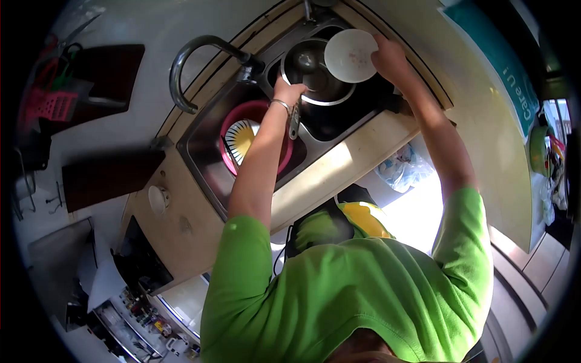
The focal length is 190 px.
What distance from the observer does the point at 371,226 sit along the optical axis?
40.2cm

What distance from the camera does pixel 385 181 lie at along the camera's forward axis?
2.992ft

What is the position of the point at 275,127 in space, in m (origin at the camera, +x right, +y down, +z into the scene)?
(-0.036, -0.086, 0.329)

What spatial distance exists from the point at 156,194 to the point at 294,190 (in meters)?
0.54

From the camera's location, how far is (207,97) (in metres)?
0.52

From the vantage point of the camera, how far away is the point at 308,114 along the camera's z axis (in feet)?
2.08

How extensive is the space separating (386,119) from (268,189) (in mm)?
336

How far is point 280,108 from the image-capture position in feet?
1.13

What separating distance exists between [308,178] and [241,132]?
14.39 inches

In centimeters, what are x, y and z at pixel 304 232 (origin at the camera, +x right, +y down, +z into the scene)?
(2.3, 14.6, 46.2)

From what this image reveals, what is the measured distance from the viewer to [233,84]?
0.52m

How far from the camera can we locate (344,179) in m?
0.47

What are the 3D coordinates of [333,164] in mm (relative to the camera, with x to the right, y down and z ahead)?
(98, -28, 471)

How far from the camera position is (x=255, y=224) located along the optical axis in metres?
0.24

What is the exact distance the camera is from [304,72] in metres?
0.44

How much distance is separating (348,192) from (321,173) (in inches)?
20.69
